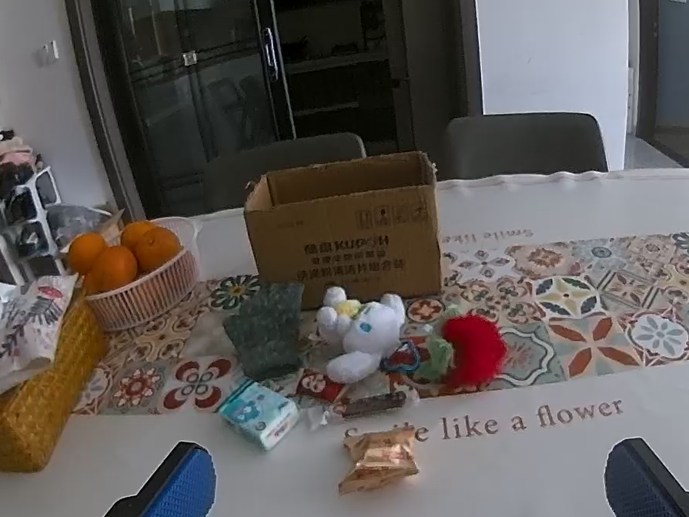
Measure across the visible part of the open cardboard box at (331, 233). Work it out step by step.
Real size: about 22.6 cm
Endpoints: (250, 243), (437, 221)
Apparent size = sqrt((437 - 250)^2 + (243 - 221)^2) = 188 px
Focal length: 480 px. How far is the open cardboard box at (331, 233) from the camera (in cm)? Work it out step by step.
Distance from the camera = focal length * real size / apparent size = 480 * 22.6 / 188 = 57.7 cm
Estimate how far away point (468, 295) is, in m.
0.61
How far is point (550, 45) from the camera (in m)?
1.48
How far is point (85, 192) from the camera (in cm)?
169.4
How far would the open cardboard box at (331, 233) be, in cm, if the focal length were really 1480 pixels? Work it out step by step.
Distance from the camera = focal length * real size / apparent size = 1480 * 22.6 / 188 = 177.9 cm
